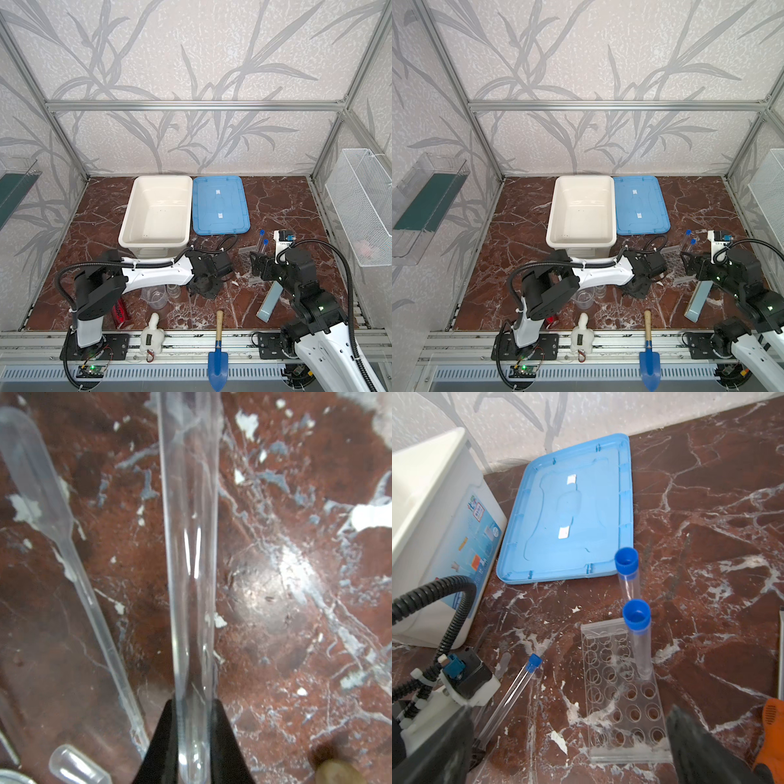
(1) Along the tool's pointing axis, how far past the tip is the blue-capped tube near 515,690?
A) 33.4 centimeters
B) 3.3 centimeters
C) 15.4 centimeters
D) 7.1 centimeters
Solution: C
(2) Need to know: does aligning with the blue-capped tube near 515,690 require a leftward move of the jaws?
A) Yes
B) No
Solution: A
